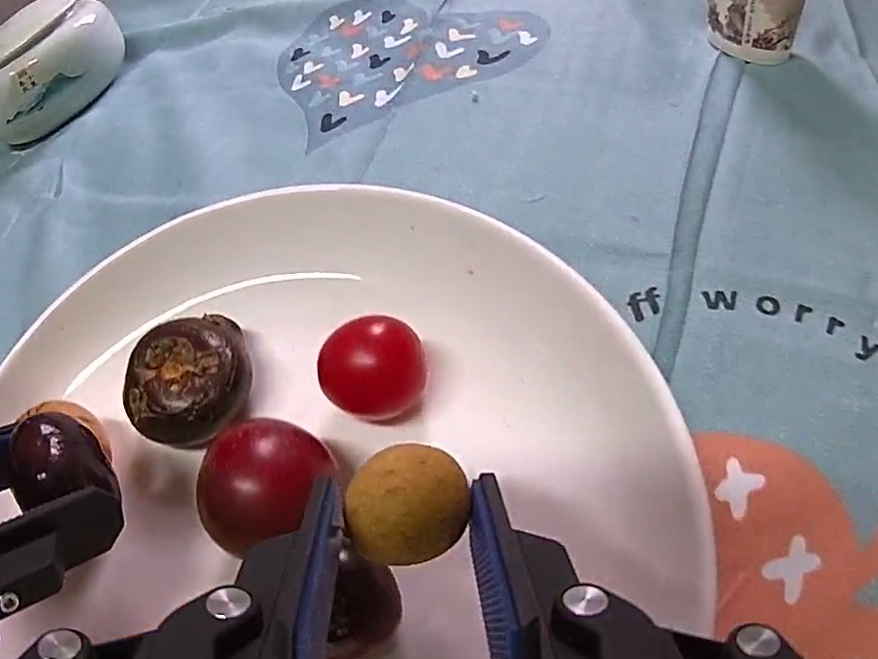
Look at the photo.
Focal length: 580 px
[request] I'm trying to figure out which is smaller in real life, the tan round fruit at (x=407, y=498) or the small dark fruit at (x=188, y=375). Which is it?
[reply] The tan round fruit.
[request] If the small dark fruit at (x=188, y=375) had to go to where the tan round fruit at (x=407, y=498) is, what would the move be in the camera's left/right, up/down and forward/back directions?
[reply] Right 6.9 cm; down 2.1 cm; back 6.3 cm.
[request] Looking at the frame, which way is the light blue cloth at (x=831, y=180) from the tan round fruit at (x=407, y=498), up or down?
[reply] Up.
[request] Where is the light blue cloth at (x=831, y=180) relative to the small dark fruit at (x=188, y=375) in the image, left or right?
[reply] Right.
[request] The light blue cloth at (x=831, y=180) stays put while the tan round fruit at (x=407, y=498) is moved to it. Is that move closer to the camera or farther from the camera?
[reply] Farther.
